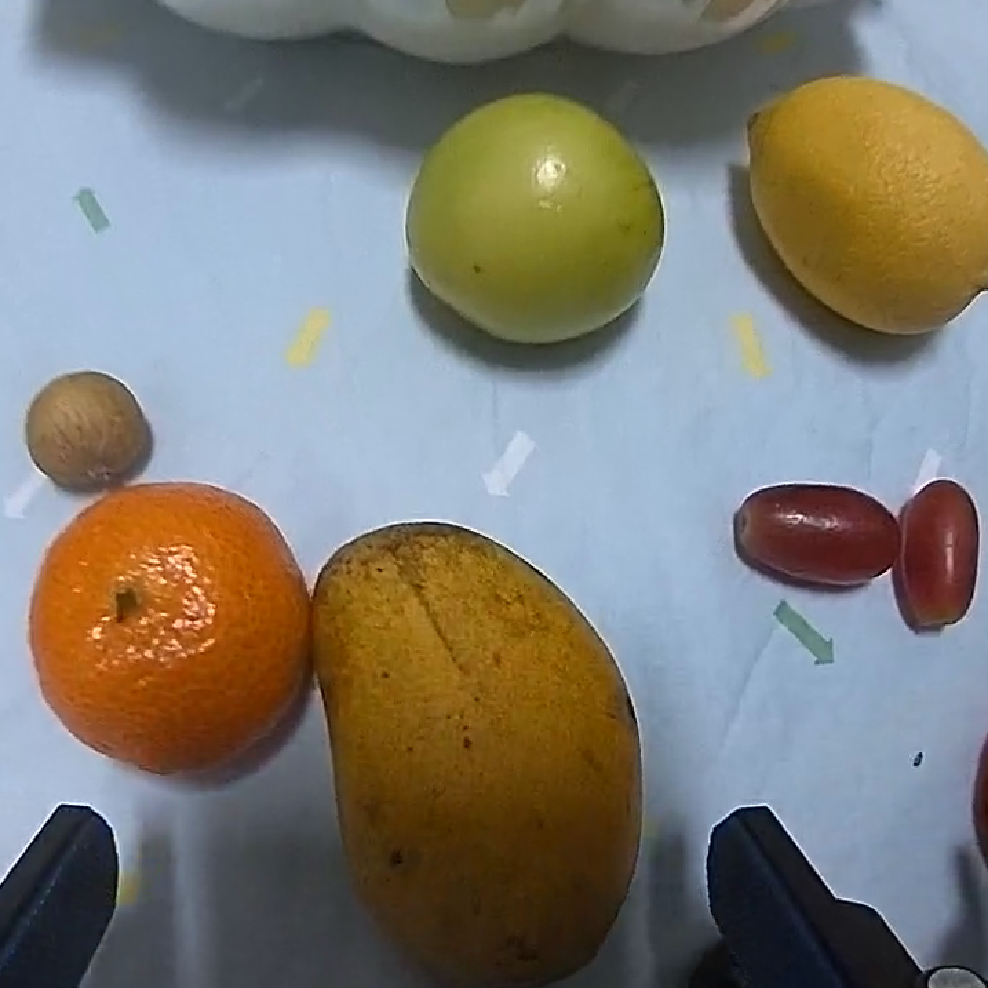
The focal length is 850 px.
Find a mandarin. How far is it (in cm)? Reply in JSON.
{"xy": [171, 624], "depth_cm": 11.9}
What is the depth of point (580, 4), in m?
0.14
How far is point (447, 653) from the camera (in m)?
0.12
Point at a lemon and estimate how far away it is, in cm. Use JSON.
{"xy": [878, 200], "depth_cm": 13.4}
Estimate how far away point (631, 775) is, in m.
0.12
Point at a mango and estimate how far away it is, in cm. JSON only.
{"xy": [474, 769], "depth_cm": 11.6}
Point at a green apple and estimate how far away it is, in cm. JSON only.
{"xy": [533, 214], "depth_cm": 13.3}
